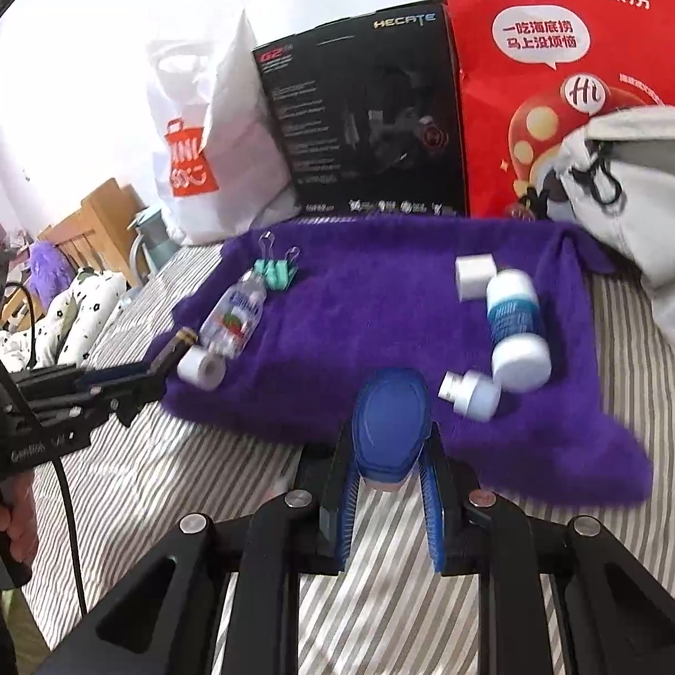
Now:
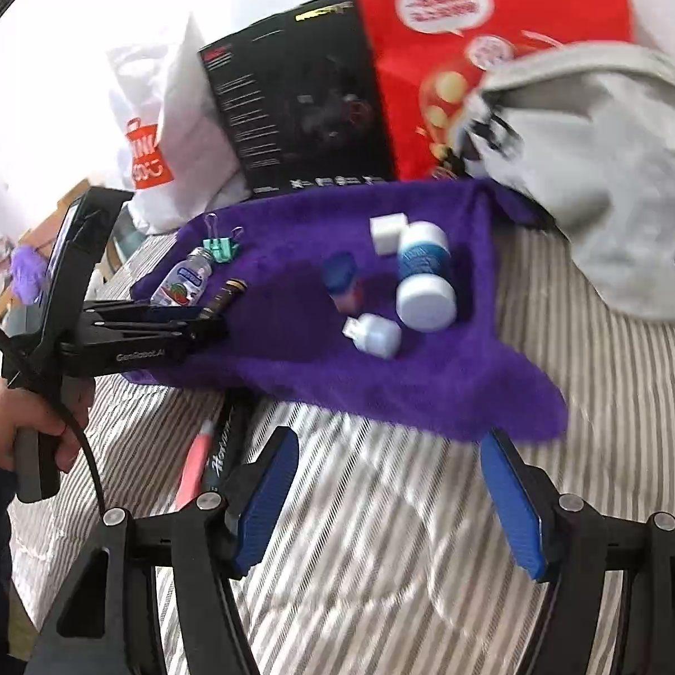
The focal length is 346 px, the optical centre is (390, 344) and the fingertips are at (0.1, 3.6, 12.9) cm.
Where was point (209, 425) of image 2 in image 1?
[281, 482]
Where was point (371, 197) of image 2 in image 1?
[448, 232]
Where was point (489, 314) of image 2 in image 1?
[593, 385]
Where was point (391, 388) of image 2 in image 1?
[494, 452]
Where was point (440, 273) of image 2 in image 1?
[535, 330]
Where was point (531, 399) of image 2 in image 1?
[628, 467]
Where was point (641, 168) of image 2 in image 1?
out of view
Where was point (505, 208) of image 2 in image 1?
[585, 256]
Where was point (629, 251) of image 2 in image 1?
out of view
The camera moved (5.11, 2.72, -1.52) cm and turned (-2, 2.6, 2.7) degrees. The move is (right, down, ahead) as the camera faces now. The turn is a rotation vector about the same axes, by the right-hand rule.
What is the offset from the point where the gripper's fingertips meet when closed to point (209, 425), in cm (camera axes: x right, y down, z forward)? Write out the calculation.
Match in image 1: (281, 482)
Lens distortion: too large to triangulate
Depth ≈ 20.6 cm
Right of the camera ≈ -12.2 cm
Down from the camera ≈ 5.5 cm
Offset = (right, down, depth) - fingertips = (-12.2, 5.5, 20.6) - (0.1, 3.6, 12.9) = (-12.3, 1.9, 7.7) cm
If I closed now, would that point be between the fingertips? no
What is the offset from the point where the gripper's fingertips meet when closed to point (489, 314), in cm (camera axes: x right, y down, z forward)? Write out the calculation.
Match in image 1: (593, 385)
Lens distortion: too large to triangulate
Depth ≈ 18.6 cm
Right of the camera ≈ 5.5 cm
Down from the camera ≈ -1.7 cm
Offset = (right, down, depth) - fingertips = (5.5, -1.7, 18.6) - (0.1, 3.6, 12.9) = (5.4, -5.3, 5.7) cm
If I closed now, would that point be between the fingertips? no
